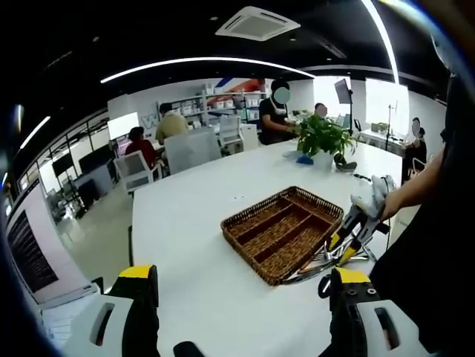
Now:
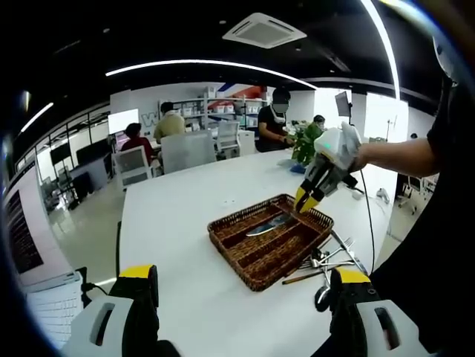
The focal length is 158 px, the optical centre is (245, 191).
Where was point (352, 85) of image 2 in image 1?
[350, 71]
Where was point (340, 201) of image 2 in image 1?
[348, 191]
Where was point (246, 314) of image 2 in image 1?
[264, 308]
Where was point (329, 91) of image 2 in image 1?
[327, 78]
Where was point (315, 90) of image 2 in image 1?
[313, 78]
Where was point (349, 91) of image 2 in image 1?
[347, 77]
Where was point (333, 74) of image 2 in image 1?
[330, 62]
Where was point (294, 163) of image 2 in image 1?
[299, 155]
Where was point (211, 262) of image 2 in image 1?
[227, 260]
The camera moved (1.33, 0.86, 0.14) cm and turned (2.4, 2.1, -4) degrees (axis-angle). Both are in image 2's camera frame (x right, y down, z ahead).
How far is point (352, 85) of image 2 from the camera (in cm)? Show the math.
Match in image 1: (350, 71)
Lens distortion: too large to triangulate
Depth by eye ~ 306.7 cm
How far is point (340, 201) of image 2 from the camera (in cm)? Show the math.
Match in image 1: (348, 191)
Lens distortion: too large to triangulate
Depth by eye ~ 64.5 cm
